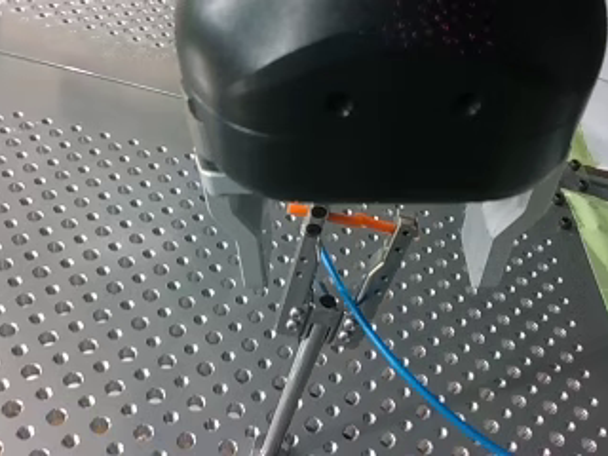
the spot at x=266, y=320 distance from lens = 13 inches
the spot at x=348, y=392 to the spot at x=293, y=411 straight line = 3 inches
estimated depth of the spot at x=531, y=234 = 18 inches
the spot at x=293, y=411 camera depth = 10 inches
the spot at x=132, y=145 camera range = 16 inches
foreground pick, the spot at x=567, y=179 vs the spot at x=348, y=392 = the spot at x=348, y=392
